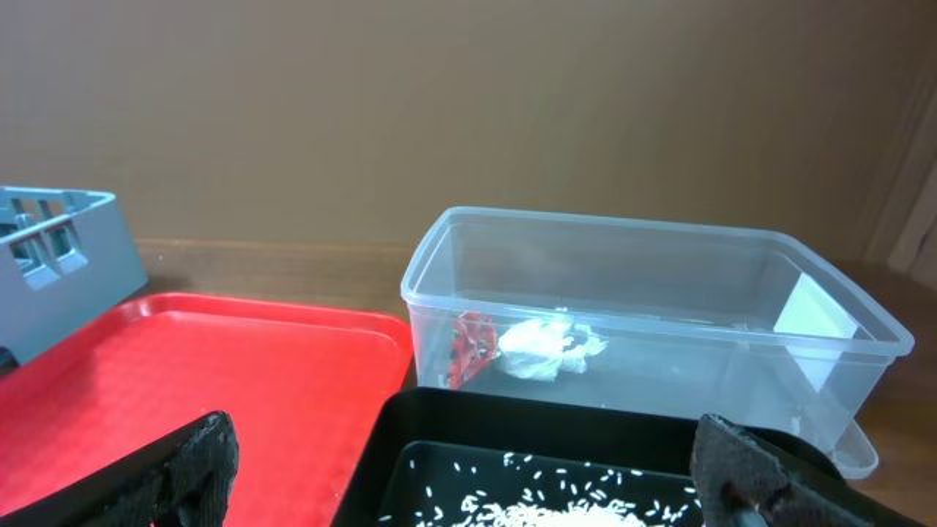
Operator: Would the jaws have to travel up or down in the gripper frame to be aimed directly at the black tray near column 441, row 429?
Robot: The gripper should go down.
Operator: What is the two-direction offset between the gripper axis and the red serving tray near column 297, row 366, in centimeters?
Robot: It's 14.2 cm left and 17.6 cm down.
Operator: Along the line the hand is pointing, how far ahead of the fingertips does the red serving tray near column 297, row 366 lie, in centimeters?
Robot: The red serving tray near column 297, row 366 is 25.5 cm ahead.
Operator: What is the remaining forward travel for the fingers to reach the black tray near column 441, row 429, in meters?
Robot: Still 0.179 m.
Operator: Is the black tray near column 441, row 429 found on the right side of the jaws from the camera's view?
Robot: Nope
